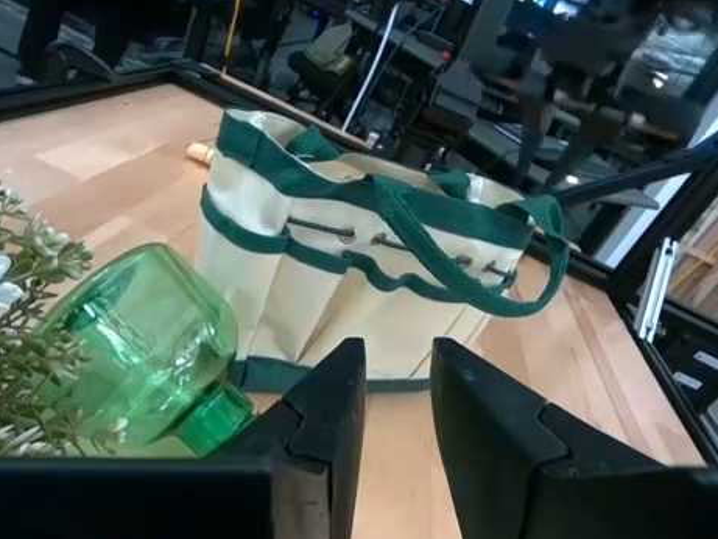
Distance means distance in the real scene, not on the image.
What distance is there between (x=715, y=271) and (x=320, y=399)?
4.36 meters

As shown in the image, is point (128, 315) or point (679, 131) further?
point (679, 131)

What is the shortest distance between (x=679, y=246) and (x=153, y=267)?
752 millimetres

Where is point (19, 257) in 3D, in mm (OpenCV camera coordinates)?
(-118, -4, 171)

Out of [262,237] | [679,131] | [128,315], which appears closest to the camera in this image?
[128,315]

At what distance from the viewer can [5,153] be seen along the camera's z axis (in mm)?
406

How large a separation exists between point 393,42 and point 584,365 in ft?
3.24

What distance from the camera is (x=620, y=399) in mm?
510

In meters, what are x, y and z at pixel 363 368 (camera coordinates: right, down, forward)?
(0.001, 0.018, 0.091)

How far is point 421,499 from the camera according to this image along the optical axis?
0.30 m

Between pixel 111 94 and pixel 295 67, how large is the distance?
271.0 centimetres

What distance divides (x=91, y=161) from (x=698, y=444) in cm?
64.5

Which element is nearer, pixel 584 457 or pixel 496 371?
pixel 584 457

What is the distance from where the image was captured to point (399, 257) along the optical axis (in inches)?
10.03

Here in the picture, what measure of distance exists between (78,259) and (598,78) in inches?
15.55

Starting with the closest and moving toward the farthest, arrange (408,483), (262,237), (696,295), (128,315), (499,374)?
(499,374), (128,315), (262,237), (408,483), (696,295)

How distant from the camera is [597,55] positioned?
397mm

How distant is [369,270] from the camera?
25.8cm

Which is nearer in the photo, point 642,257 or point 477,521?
point 477,521

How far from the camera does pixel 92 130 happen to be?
50.4 cm

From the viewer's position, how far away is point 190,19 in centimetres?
208.5

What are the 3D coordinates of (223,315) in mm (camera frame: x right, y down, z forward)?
(-65, 22, 241)

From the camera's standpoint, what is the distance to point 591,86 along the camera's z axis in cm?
40.8
